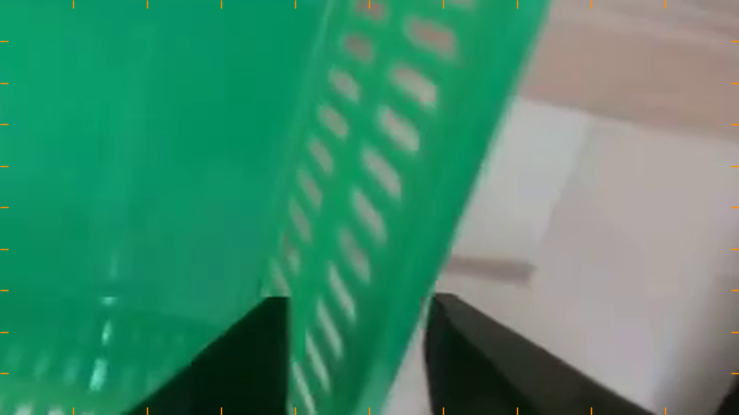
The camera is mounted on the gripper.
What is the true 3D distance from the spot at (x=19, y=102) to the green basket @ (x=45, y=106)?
0.005 metres

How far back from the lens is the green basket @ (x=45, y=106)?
0.133 metres

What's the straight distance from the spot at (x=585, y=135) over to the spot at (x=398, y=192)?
0.089 metres

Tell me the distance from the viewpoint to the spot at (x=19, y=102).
0.131 metres

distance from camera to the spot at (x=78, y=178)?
0.142 metres

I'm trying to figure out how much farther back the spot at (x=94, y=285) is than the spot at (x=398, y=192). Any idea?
0.048 metres

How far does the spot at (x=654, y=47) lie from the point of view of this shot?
0.168 metres

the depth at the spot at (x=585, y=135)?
0.174 metres

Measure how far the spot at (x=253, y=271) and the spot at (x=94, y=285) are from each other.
0.039 metres

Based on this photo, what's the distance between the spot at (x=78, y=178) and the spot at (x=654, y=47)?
0.140 metres

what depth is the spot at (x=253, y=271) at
0.166 metres

